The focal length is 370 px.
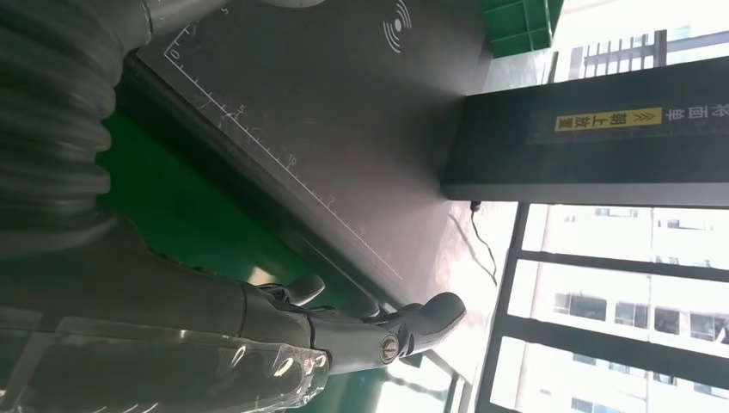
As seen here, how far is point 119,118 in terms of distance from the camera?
0.709ft

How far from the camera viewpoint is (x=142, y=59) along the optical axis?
191 millimetres
